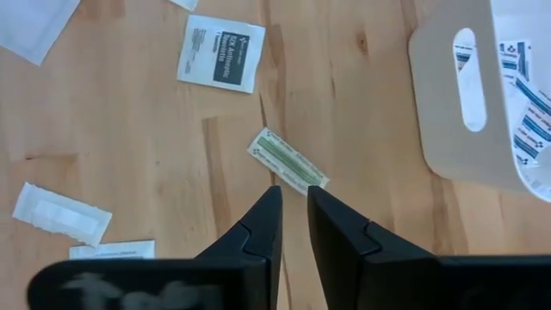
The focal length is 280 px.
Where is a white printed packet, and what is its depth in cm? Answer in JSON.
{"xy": [220, 54], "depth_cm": 20.1}
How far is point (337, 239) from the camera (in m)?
0.073
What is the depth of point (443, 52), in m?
0.173
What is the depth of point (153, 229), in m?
0.194
